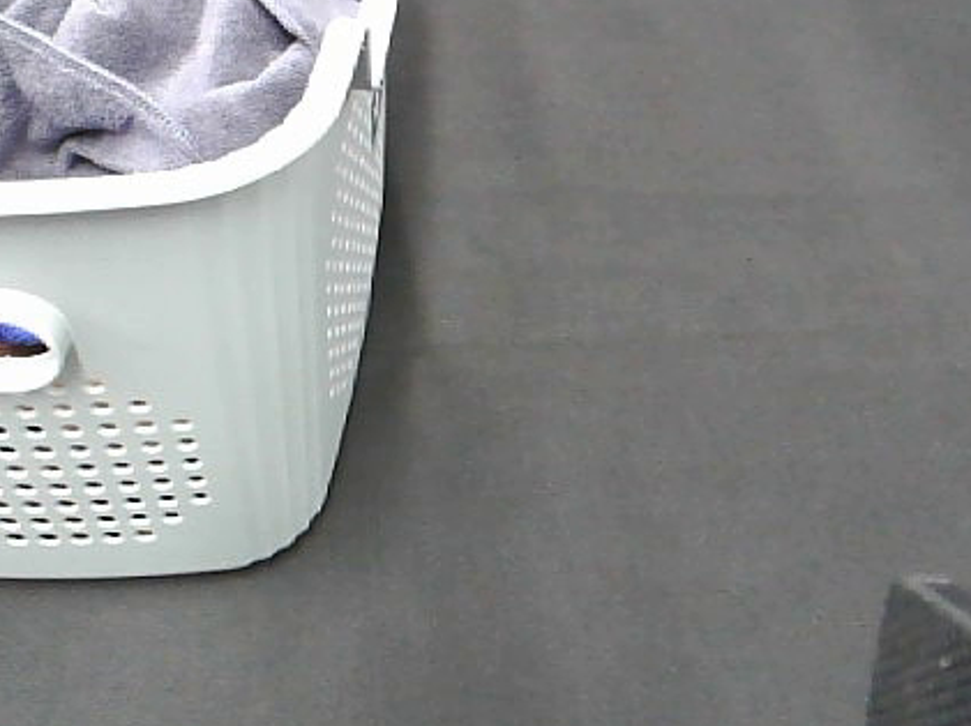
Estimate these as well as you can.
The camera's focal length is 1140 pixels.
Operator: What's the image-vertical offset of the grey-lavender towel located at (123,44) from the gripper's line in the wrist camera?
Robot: About 3.2 centimetres up.
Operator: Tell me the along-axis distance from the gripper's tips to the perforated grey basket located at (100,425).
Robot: Looks like 19.8 centimetres.
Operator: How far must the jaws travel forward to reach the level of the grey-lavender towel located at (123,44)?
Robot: Roughly 39.1 centimetres ahead of the tips.
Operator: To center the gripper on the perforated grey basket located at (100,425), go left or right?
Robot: Left, that's it.
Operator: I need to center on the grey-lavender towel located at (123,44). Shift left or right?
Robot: The grey-lavender towel located at (123,44)? left.
